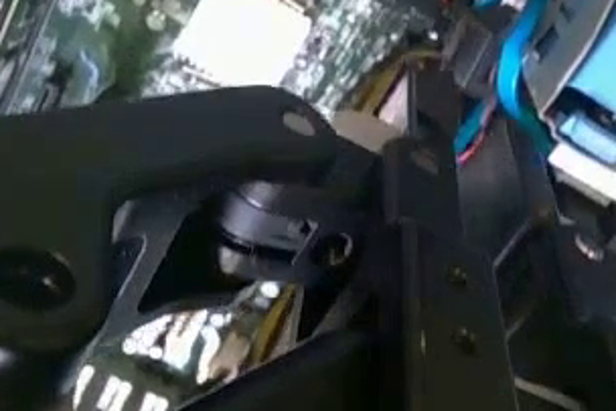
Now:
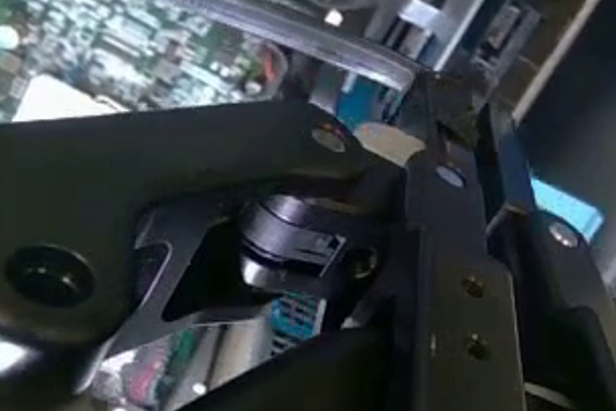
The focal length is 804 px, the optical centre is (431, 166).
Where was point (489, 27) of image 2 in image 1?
out of view
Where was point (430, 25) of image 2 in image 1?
out of view
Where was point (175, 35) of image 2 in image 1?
out of view
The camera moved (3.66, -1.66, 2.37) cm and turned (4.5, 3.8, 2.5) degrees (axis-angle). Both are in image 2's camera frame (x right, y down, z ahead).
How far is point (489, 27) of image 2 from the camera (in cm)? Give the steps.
Same point in image 1: out of view, so can't triangulate
Estimated depth: about 19.0 cm
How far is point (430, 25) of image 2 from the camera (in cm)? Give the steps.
Same point in image 1: out of view, so can't triangulate
Estimated depth: about 23.2 cm
